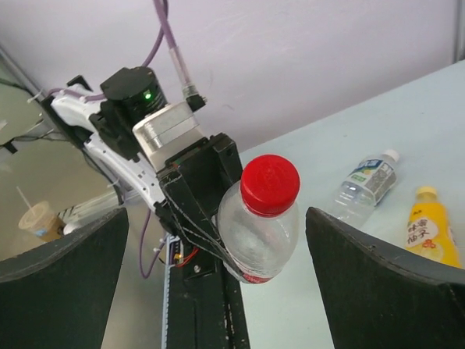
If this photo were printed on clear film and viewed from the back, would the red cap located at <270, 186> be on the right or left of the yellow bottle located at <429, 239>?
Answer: right
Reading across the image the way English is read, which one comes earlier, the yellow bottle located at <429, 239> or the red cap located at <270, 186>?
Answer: the red cap
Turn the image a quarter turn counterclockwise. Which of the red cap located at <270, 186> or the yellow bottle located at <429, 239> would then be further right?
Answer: the yellow bottle
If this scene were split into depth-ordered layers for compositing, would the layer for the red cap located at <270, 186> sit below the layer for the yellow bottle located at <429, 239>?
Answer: no
